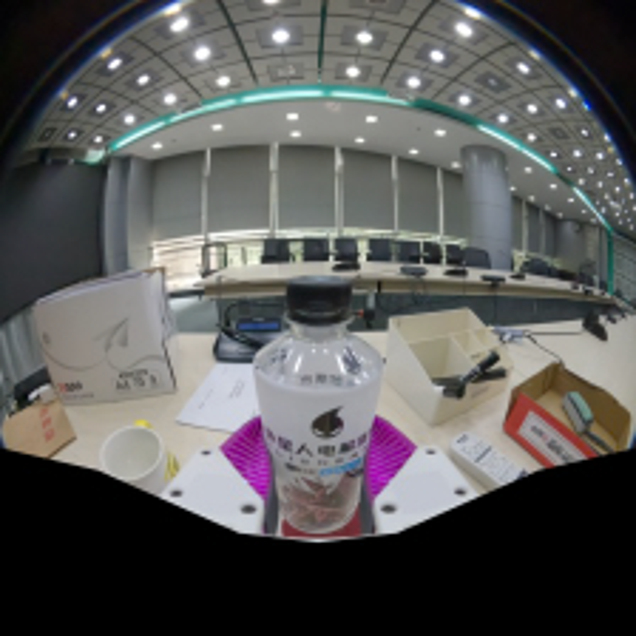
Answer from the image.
Which of the spot at 384,149 or the spot at 410,273 is the shorter distance from the camera?
=> the spot at 410,273
distance from camera to the spot at 452,154? A rough figure will do.
=> 3.8 meters
What is the distance between the camera and the spot at 464,180? A rough figure will do.
=> 3.6 meters
